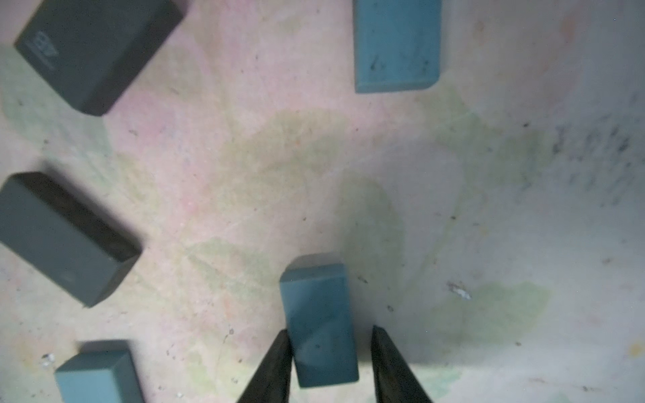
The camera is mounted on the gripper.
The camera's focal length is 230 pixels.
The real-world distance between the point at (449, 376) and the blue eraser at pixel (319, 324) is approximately 67 mm.
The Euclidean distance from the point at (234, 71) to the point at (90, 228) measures 75 mm.
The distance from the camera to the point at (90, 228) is 83 mm.
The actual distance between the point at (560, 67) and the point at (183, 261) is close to 150 mm.
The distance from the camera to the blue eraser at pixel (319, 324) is 82 mm.
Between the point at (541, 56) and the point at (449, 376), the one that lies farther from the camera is the point at (449, 376).
